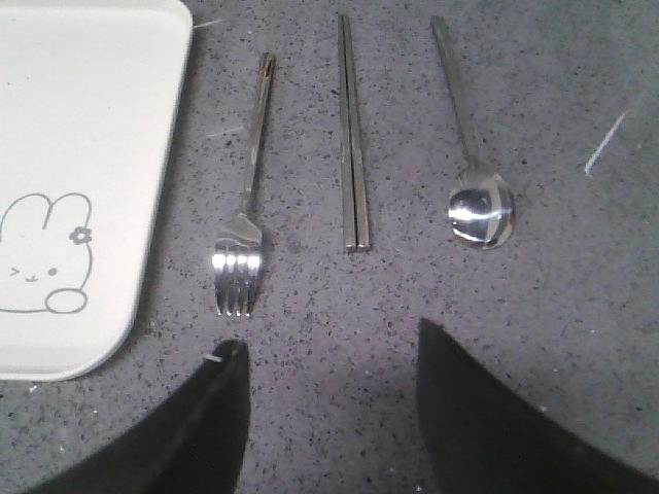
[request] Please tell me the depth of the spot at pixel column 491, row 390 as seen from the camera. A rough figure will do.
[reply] About 3 in from the camera.
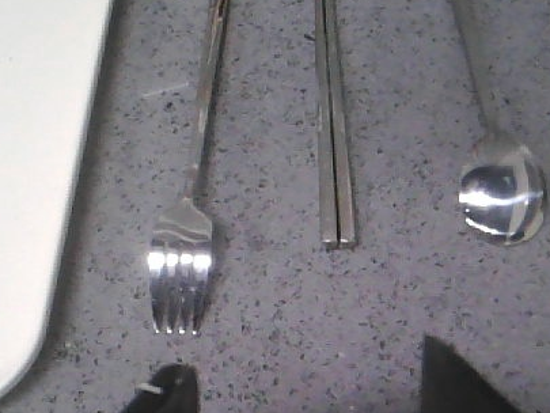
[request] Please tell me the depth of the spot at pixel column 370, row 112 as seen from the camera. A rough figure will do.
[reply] About 12 in from the camera.
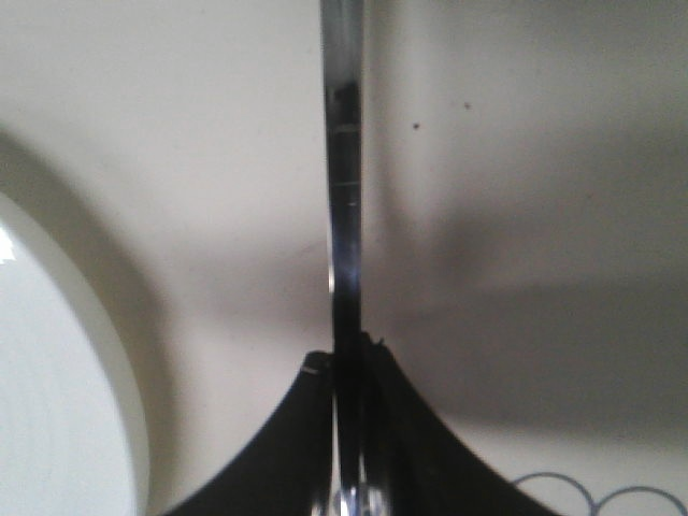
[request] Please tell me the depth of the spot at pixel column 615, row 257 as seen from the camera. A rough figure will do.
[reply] About 5 in from the camera.
